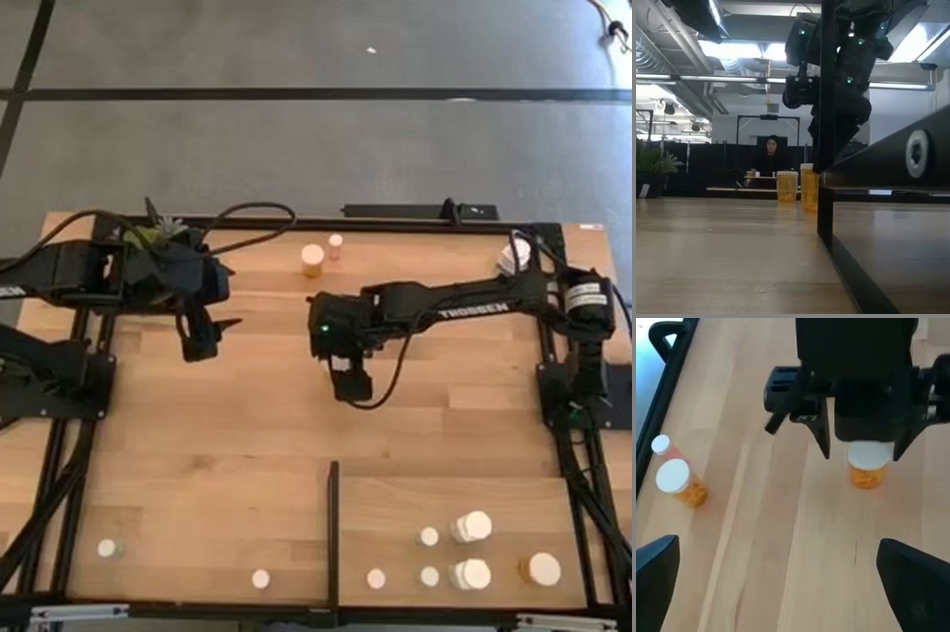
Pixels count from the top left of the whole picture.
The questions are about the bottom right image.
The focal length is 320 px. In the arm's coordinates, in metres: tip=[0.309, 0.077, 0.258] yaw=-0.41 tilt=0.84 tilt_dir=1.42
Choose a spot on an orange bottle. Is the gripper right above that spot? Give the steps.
Orange bottle: pixel (867, 465)
Going straight down, the gripper lands at: (827, 620)
Offset right in the image ≈ 0.059 m
Offset up in the image ≈ 0.143 m
Image right, in the arm's axes = (cos(yaw), sin(yaw)) = (cos(-0.41), sin(-0.41)) = (0.917, -0.399)
Image up, in the arm's axes = (-sin(yaw), cos(yaw)) = (0.399, 0.917)
Move = offset right · image right + offset up · image up = 0.059 · (0.917, -0.399) + 0.143 · (0.399, 0.917) = (0.111, 0.108) m
New position = tip + move = (0.309, 0.077) + (0.111, 0.108) = (0.420, 0.185) m
Length of the move = √(0.111² + 0.108²) = 0.155 m
Lined up (within 0.02 m)? 0.155 ≥ 0.02, so no
